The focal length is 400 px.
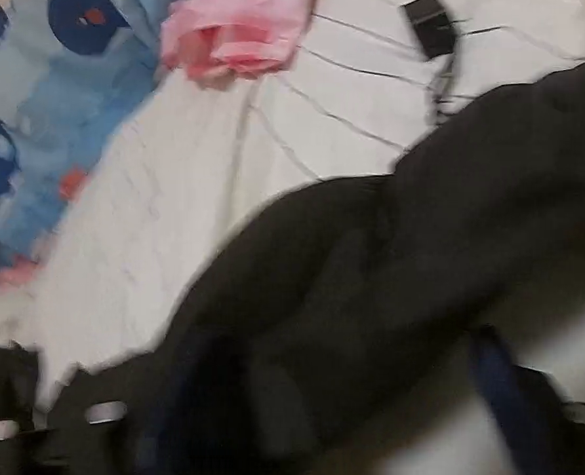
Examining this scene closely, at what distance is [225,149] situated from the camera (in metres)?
0.52

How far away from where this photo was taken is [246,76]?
56.4 cm

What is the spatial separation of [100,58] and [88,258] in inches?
19.22

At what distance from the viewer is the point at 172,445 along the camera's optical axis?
0.234ft

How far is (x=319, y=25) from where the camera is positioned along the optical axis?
0.49m

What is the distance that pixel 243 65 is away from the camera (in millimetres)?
533

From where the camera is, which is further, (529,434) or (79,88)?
(79,88)

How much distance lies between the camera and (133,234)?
60.3 centimetres

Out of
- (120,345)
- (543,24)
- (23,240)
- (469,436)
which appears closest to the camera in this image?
(469,436)

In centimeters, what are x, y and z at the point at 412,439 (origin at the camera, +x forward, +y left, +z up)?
(17.5, -5.7, -10.1)

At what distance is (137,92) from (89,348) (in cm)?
63.2

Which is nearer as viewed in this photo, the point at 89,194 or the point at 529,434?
the point at 529,434

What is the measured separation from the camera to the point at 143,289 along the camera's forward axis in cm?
49.3

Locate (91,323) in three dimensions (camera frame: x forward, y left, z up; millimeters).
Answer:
(579, 326, -139)

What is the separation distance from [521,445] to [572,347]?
113mm

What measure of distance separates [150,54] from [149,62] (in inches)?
0.75

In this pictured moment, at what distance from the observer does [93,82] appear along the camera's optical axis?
841mm

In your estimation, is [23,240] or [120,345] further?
[23,240]

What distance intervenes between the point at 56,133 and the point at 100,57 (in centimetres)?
21.5

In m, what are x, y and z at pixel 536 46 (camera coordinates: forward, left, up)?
(0.213, -0.162, 0.130)

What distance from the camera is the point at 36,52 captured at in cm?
74.6

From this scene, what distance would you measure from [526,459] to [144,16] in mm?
901

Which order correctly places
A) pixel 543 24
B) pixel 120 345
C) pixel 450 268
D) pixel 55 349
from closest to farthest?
pixel 450 268 < pixel 543 24 < pixel 120 345 < pixel 55 349
